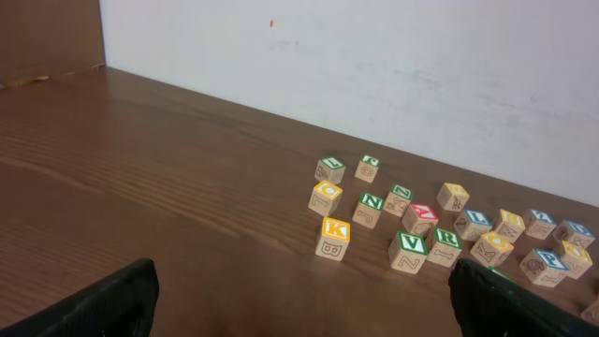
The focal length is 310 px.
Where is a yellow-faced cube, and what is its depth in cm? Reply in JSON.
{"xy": [491, 249], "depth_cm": 36.1}
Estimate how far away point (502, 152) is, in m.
0.58
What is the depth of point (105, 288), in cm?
7.0
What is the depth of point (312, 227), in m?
0.36
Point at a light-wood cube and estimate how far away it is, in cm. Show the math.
Position in the image: (408, 252)
Edges: (388, 248), (426, 257)
Size in the image = sqrt((426 - 388)^2 + (257 - 248)^2) = 39 px
Actual size: about 4.1 cm
Depth = focal length * actual size / size in the image = 310 * 4.1 / 39 = 32.6 cm
